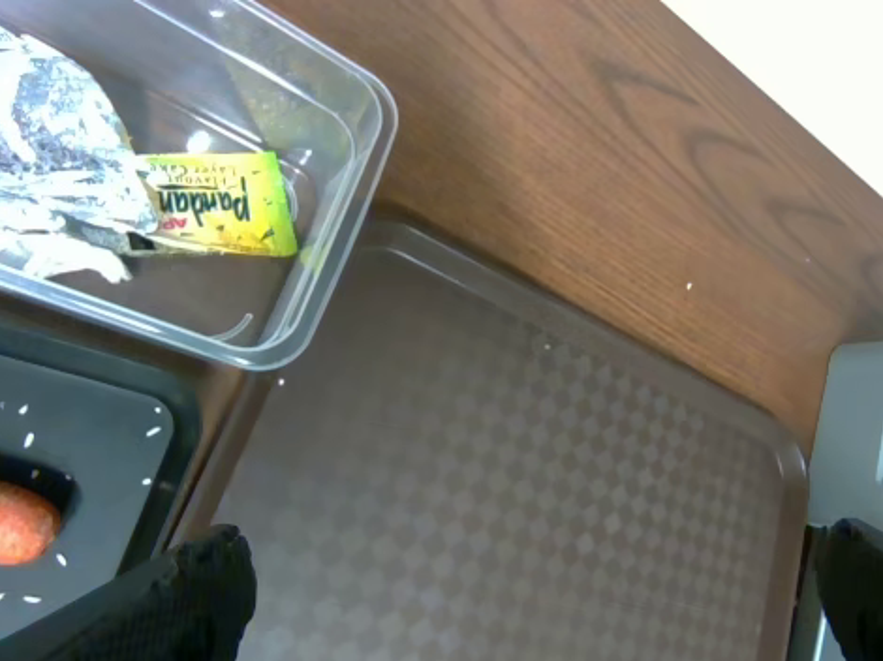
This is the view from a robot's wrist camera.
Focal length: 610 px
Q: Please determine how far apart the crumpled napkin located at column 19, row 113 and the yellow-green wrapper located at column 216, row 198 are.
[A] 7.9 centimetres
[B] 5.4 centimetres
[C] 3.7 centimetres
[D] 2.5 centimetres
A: [A] 7.9 centimetres
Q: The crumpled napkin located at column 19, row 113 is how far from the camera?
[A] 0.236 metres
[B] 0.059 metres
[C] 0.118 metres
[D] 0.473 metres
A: [A] 0.236 metres
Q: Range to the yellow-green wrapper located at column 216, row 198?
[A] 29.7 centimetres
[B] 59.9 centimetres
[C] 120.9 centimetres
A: [A] 29.7 centimetres
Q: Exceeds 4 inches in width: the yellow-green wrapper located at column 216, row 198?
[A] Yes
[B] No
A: [B] No
